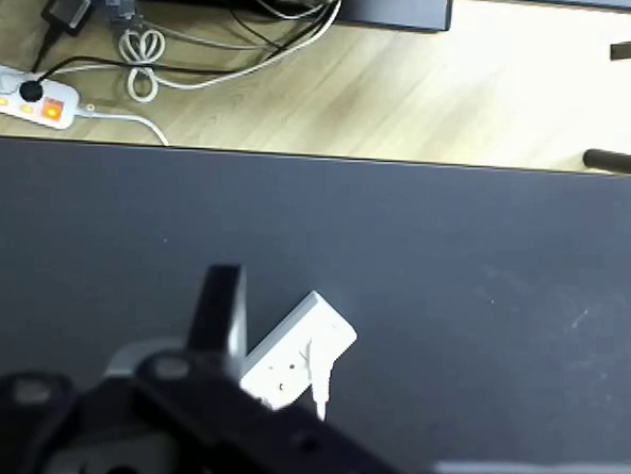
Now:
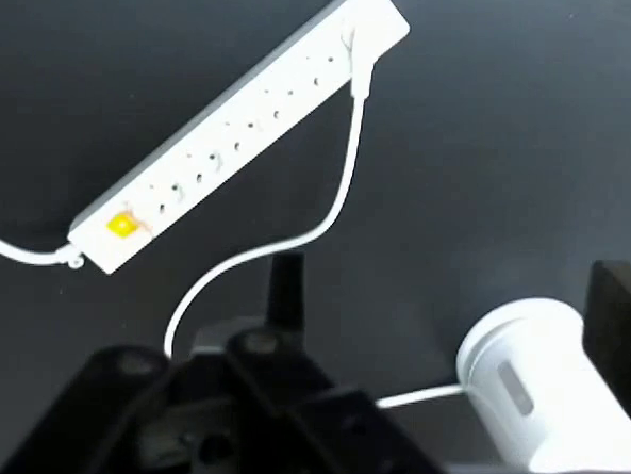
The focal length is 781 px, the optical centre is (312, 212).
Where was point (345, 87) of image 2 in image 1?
[307, 392]
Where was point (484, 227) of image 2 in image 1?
out of view
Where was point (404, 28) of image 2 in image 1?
[352, 335]
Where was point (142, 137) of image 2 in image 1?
hidden
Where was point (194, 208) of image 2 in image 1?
out of view
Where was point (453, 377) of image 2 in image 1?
out of view
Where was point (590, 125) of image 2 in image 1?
[527, 390]
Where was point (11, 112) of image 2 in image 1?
hidden
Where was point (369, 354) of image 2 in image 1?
out of view
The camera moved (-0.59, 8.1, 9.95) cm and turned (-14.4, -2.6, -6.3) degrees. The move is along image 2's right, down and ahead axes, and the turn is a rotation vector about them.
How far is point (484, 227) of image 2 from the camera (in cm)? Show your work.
In image 1: out of view, so can't triangulate
Estimated depth ≈ 72.6 cm
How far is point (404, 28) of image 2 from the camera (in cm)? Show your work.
In image 1: (352, 335)
Lens distortion: small
Corrected for the turn = (352, 335) rotated by (14.4, 2.6, 6.3) degrees = (384, 144)
Shift in y = 144 − 28 = 116 px
Pixels from centre = 144 − 212 = -68 px
Depth = (focal length × move down − pixels from centre × move ahead) / shift = (781 × 8.1 − (-68) × 9.95) / 116 = (6326.1 − (-676.6)) / 116 = 7002.7 / 116 = 60.4 cm
